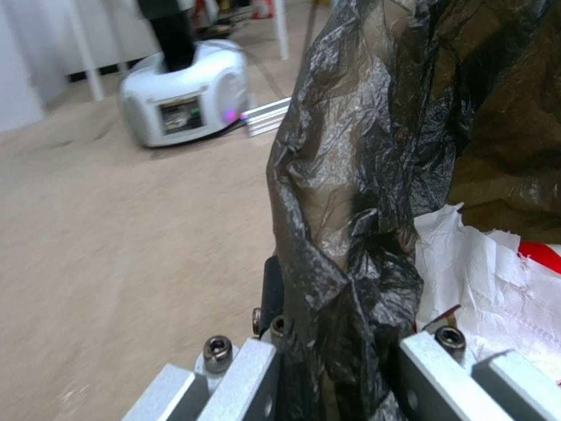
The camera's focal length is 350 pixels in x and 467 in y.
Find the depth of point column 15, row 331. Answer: 0.785 m.
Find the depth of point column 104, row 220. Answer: 1.077 m.
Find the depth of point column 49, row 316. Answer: 0.800 m.
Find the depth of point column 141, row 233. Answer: 0.992 m.
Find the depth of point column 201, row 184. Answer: 1.142 m.
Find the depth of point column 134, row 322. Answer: 0.747 m.
